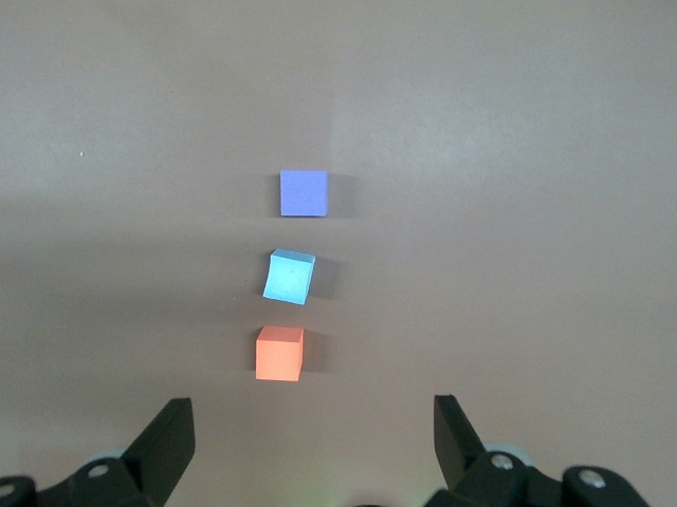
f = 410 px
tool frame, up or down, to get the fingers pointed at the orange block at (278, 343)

down

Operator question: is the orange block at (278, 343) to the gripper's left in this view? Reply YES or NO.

YES.

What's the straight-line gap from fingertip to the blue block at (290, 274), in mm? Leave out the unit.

405

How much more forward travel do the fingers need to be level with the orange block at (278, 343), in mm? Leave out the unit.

411

